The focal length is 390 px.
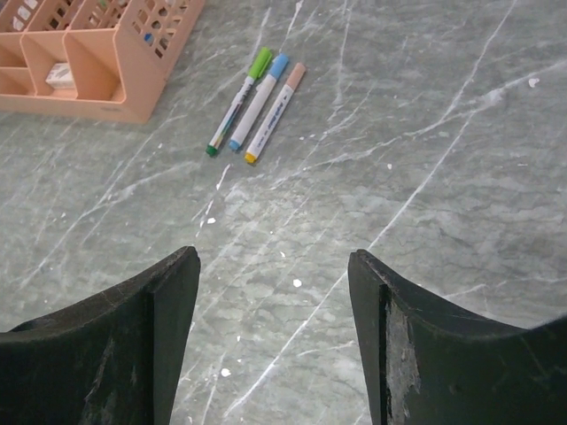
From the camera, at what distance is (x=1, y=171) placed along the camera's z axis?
0.533 meters

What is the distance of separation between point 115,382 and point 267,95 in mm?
374

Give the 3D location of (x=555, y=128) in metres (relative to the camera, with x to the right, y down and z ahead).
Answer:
(0.219, -0.068, 0.304)

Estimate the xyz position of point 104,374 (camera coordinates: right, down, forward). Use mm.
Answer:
(-35, 32, 76)

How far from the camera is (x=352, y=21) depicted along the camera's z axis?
42.2cm

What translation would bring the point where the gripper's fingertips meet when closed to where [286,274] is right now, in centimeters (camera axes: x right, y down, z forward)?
(0.7, 3.6, 18.5)

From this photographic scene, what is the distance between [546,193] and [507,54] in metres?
0.141

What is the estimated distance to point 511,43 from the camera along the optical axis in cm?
34.6

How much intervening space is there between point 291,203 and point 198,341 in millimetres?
149

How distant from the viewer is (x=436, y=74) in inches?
14.18

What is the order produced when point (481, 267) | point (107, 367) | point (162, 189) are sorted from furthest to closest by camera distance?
1. point (162, 189)
2. point (481, 267)
3. point (107, 367)

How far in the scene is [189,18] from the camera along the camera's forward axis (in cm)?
50.6

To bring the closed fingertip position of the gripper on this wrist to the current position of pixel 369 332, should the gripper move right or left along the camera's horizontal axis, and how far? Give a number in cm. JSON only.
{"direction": "right", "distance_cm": 2.9}

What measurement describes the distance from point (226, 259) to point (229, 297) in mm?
35

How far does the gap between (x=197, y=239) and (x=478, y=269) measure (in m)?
0.251

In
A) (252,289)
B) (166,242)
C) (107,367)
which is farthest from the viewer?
(166,242)

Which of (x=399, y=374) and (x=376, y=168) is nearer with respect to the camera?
(x=399, y=374)

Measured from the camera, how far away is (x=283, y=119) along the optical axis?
1.318 feet

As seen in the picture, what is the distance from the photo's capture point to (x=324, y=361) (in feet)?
0.974

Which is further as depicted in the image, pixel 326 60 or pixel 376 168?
pixel 326 60

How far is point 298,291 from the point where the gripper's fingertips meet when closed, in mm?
183

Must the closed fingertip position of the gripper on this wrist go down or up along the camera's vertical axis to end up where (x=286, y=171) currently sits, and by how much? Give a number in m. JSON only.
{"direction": "up", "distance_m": 0.058}

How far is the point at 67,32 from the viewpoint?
0.441 meters

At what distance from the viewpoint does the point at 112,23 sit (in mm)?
492

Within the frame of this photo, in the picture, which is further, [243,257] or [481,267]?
[243,257]

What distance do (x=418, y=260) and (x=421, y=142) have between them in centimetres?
10.9

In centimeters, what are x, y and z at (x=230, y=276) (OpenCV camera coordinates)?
(-4.8, 5.9, 35.2)
